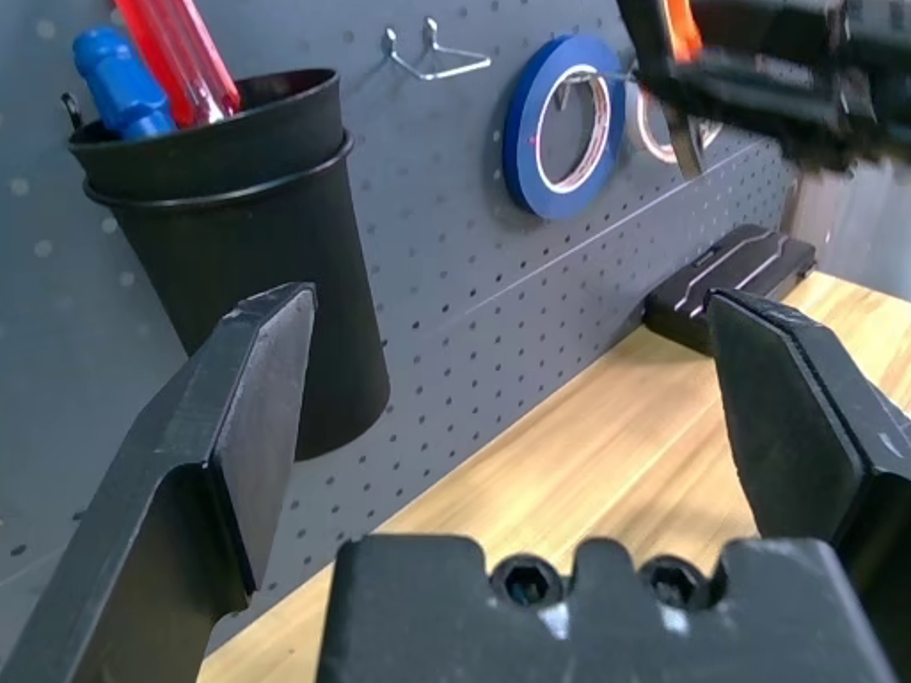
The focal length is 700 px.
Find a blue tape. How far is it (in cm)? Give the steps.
Position in the image: (569, 57)
Edge pixels: (538, 216), (591, 37)
Size in the image = sqrt((591 - 538)**2 + (216 - 37)**2) = 187 px
Physical size ~ 11.6 cm
Depth = focal length * physical size / size in the image = 700 * 11.6 / 187 = 43.4 cm
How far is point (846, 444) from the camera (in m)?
0.08
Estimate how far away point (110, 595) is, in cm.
6.5
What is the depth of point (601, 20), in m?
0.45
